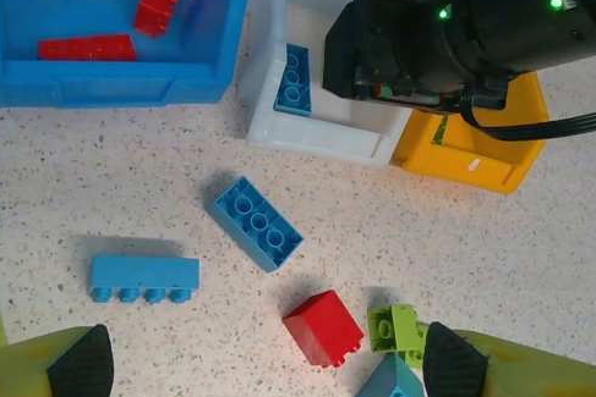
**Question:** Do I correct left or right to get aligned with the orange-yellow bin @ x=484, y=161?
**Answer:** right

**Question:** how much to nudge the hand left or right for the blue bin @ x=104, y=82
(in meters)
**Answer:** 0.104 m left

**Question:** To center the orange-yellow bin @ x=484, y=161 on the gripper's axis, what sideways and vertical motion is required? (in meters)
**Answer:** 0.185 m right, 0.102 m down

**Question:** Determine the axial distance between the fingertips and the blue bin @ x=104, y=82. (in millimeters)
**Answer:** 221 mm

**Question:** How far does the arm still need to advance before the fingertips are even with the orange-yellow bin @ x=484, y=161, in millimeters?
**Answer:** 311 mm

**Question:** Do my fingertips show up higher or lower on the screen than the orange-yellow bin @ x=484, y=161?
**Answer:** lower

